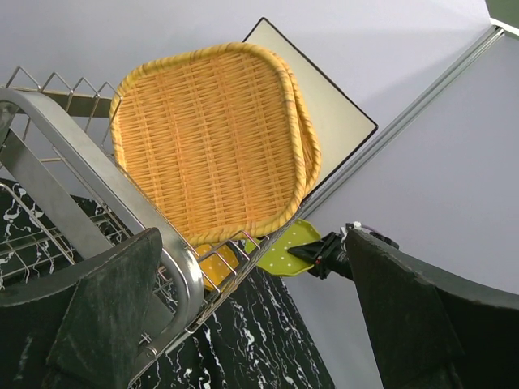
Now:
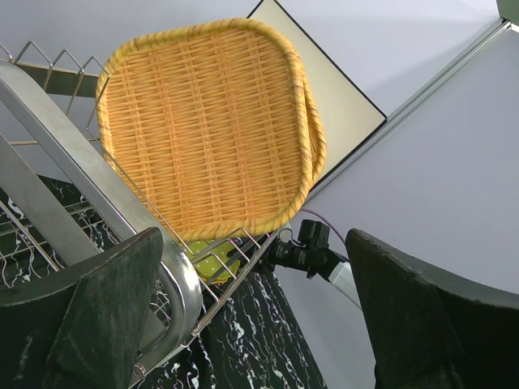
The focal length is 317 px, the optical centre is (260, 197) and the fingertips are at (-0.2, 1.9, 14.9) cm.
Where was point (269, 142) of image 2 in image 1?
[266, 151]
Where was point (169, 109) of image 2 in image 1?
[174, 125]
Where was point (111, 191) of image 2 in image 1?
[125, 196]
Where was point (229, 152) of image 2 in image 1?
[230, 162]
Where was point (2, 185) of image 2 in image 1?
[33, 196]
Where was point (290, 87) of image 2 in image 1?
[283, 101]
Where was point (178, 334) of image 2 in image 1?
[184, 318]
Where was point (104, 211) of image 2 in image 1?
[119, 213]
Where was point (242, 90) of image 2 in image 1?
[239, 106]
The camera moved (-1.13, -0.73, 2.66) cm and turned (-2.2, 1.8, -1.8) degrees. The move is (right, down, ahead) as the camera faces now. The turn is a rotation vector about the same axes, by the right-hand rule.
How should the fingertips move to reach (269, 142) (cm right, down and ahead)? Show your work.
Same point in image 1: (266, 151)
Lens distortion: small, but there's too little parallax to triangulate reliably
Depth by eye ≈ 29.5 cm
Right of the camera = (x − centre x) × depth / focal length = (269 − 260) × 29.5 / 317 = 0.8 cm
Down from the camera = (y − centre y) × depth / focal length = (142 − 197) × 29.5 / 317 = -5.1 cm
Offset = (right, down, depth) − fingertips = (0.8, -5.1, 29.5) − (-0.2, 1.9, 14.9) = (1.0, -7.0, 14.6) cm
Between the fingers? no
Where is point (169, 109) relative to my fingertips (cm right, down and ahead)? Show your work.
Same point in image 1: (174, 125)
Lens distortion: small
Without the rotation = (174, 125) rotated by (2.2, -1.8, 1.8) degrees = (165, 108)
Shift in x = 165 − 169 = -4 px, too small to triangulate
Depth by eye ≈ 31.1 cm
Right of the camera = (x − centre x) × depth / focal length = (169 − 260) × 31.1 / 317 = -8.9 cm
Down from the camera = (y − centre y) × depth / focal length = (109 − 197) × 31.1 / 317 = -8.6 cm
Offset = (right, down, depth) − fingertips = (-8.9, -8.6, 31.1) − (-0.2, 1.9, 14.9) = (-8.7, -10.5, 16.2) cm
Between the fingers? no
